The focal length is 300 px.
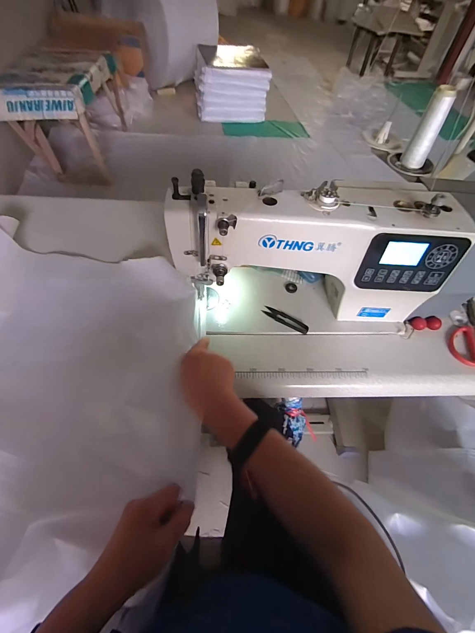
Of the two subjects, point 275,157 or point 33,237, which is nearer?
point 33,237

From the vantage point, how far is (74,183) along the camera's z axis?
6.538 ft

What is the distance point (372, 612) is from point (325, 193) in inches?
18.74

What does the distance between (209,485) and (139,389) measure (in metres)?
0.733

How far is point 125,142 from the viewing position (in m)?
2.090

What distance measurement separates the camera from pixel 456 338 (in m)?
0.602

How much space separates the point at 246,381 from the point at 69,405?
280 mm

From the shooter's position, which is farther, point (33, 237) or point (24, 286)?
point (33, 237)

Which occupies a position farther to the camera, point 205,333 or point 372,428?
point 372,428

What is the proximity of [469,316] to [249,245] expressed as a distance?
0.518 meters

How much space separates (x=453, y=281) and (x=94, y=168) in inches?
87.59

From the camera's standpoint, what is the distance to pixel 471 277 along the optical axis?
53.8cm

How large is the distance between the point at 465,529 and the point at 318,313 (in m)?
0.485

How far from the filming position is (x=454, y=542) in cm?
56.0

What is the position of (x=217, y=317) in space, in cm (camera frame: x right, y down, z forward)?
(-3.9, 0.2, 58.8)

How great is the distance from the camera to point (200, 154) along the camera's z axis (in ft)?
7.497

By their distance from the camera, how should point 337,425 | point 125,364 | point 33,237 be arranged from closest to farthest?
1. point 125,364
2. point 33,237
3. point 337,425

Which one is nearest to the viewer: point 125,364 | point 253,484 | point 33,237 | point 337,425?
point 253,484

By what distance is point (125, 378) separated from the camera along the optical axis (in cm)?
47.9

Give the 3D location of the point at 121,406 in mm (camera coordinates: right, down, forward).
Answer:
(-172, 134, 444)

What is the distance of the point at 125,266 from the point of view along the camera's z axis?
2.009 ft

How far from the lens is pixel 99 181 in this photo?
2085mm

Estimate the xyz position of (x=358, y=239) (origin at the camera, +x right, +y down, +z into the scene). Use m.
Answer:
(0.179, -0.115, 0.443)
